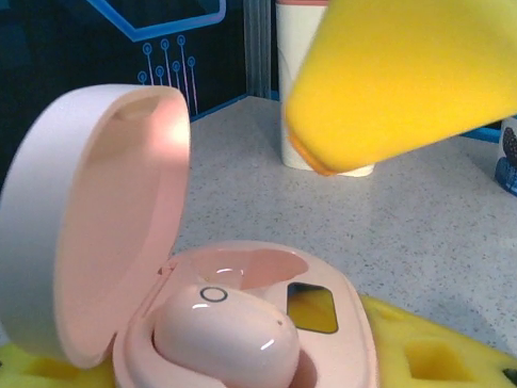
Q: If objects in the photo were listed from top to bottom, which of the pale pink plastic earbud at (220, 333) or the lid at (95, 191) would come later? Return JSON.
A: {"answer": "the pale pink plastic earbud"}
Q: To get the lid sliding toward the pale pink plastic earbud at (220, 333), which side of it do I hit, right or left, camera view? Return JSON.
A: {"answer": "left"}
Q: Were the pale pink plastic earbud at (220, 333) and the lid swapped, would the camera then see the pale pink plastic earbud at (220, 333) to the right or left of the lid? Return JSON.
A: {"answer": "left"}
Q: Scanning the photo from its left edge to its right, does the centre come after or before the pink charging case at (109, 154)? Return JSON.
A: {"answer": "after"}
